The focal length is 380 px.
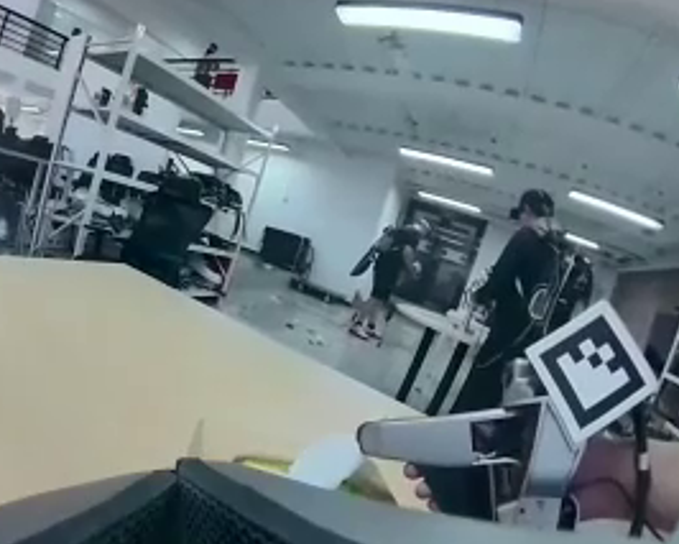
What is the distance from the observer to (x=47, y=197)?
2.159 m

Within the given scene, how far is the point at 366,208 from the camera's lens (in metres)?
5.530

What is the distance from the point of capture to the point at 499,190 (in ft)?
19.605

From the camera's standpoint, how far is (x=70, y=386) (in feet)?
1.165

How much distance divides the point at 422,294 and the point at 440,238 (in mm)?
857

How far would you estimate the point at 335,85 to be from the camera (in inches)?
164.98

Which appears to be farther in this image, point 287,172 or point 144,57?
point 287,172

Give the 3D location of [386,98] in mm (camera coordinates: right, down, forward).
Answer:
(617, -1940, 4435)

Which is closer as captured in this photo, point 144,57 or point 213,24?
point 144,57

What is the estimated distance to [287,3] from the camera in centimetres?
290.0

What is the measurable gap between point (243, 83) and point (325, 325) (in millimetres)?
2835

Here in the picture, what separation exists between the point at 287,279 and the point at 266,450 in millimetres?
5194

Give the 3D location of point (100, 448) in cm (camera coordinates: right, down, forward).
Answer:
(-21.3, 17.4, 29.4)

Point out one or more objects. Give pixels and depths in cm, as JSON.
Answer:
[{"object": "tissue", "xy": [330, 466], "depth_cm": 27.2}]

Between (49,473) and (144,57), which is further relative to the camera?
(144,57)

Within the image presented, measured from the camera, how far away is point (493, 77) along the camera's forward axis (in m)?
3.430

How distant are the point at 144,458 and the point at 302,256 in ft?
17.039

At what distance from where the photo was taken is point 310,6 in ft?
9.505
